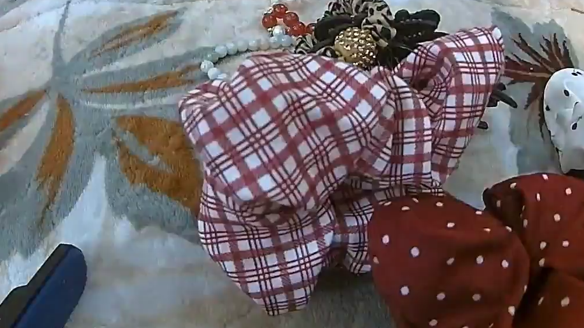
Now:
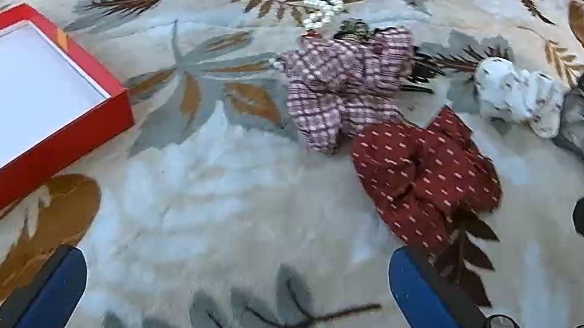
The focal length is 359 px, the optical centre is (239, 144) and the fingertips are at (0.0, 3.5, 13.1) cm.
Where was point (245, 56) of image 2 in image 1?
[161, 57]
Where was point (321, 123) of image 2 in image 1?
[276, 276]
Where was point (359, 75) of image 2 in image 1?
[383, 164]
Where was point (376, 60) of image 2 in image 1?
[425, 121]
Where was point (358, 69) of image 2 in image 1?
[381, 149]
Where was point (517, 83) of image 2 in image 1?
out of view
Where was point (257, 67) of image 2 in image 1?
[179, 79]
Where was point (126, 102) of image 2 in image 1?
out of view
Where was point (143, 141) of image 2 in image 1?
out of view
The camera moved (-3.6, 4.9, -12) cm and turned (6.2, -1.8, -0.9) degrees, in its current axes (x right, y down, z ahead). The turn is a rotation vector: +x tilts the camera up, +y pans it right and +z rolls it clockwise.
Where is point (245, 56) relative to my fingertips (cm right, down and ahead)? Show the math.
Match in image 1: (161, 57)
Lens distortion: small
Corrected for the turn = (161, 57) rotated by (-6.2, 1.8, 0.9) degrees = (175, 97)
Disparity in x = 175 - 245 = -70 px
Pixels from centre = 175 - 239 = -64 px
Depth = (focal length * move right - pixels from centre * move ahead) / disparity = (359 * (-3.6) - (-64) * (-12)) / (-70) = (-1292.4 - 768) / (-70) = -2060.4 / (-70) = 29.4 cm
Right of the camera ~ 0.5 cm
Down from the camera ~ -7.4 cm
From the fingertips = (right, down, depth) - fingertips = (0.5, -7.4, 29.4) - (0.0, 3.5, 13.1) = (0.5, -10.9, 16.3) cm
Between the fingers? no
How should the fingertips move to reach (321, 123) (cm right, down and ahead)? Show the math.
Match in image 1: (276, 276)
Lens distortion: small
Corrected for the turn = (276, 276) rotated by (-6.2, 1.8, 0.9) degrees = (287, 323)
Disparity in y = 323 - 123 = 200 px
Pixels from centre = 323 - 144 = 179 px
Depth = (focal length * move down - pixels from centre * move ahead) / disparity = (359 * 4.9 - 179 * (-12)) / 200 = (1759.1 - (-2148)) / 200 = 3907.1 / 200 = 19.5 cm
Right of the camera = (x - centre x) * depth / focal length = (321 - 239) * 19.5 / 359 = 4.5 cm
Down from the camera = (y - centre y) * depth / focal length = (123 - 144) * 19.5 / 359 = -1.1 cm
From the fingertips = (right, down, depth) - fingertips = (4.5, -1.1, 19.5) - (0.0, 3.5, 13.1) = (4.5, -4.6, 6.4) cm
Between the fingers? no
